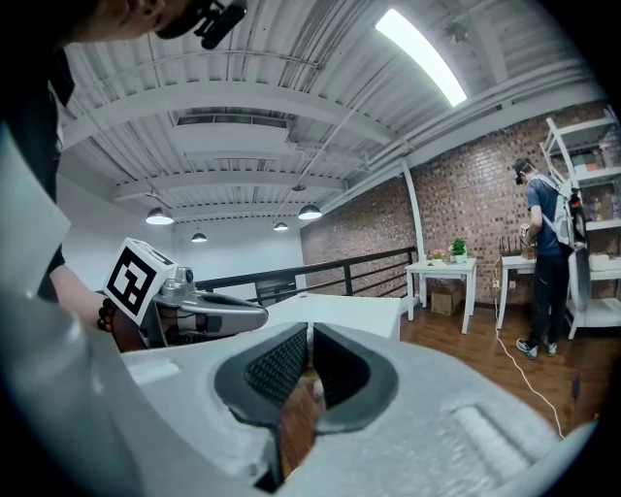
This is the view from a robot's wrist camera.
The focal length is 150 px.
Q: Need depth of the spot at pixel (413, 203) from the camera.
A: 209.0 cm
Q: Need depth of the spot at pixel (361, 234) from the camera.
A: 343.6 cm
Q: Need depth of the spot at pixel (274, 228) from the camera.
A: 573.4 cm
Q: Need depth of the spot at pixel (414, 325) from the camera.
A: 156.1 cm
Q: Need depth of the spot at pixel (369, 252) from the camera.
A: 327.7 cm
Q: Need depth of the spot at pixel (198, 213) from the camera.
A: 372.3 cm
